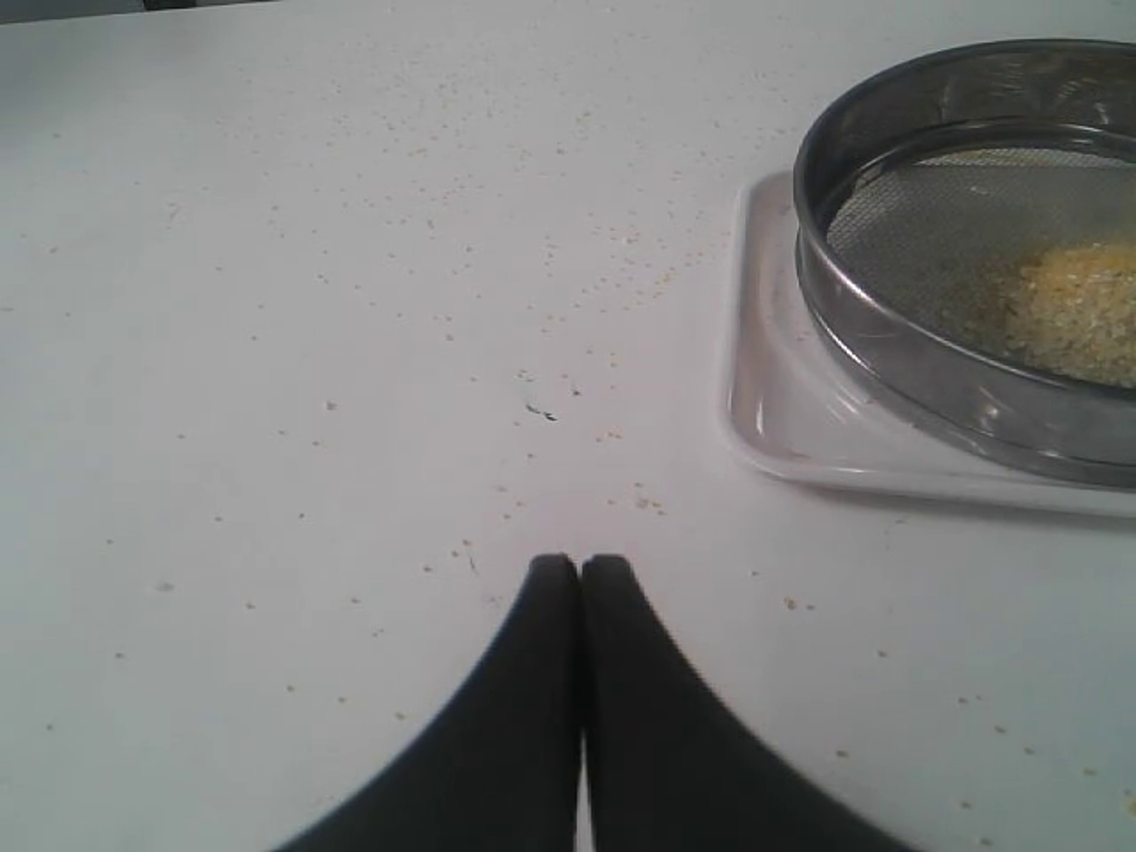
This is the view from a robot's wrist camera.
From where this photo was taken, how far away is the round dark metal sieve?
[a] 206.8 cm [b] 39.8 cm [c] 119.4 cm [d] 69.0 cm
b
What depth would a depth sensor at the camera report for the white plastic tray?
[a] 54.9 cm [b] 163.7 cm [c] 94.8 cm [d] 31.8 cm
d
